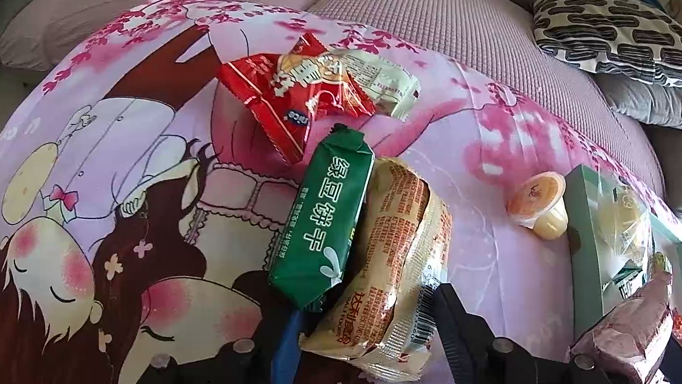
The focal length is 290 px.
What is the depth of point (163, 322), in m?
0.106
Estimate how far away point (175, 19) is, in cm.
19.2
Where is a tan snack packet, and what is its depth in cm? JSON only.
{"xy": [395, 270], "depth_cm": 10.7}
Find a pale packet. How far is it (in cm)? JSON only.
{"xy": [381, 81], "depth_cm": 19.0}
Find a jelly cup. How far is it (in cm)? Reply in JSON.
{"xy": [537, 204], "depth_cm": 17.0}
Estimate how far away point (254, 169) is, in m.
0.149
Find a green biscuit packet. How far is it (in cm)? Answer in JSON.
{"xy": [324, 222], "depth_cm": 10.5}
